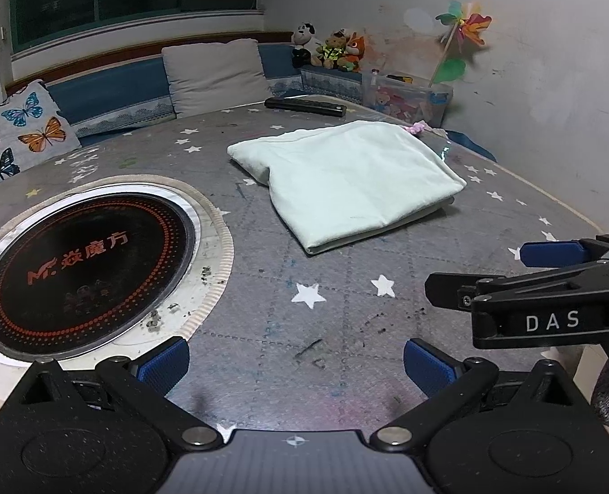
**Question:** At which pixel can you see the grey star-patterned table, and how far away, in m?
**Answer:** column 295, row 321, 0.219 m

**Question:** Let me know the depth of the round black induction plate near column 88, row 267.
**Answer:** About 0.248 m.

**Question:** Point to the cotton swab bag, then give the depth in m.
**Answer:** Not in the image.

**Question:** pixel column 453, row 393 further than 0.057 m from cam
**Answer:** Yes.

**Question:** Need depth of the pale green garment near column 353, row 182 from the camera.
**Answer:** About 0.332 m.

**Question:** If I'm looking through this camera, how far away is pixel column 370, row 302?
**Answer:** About 0.237 m.

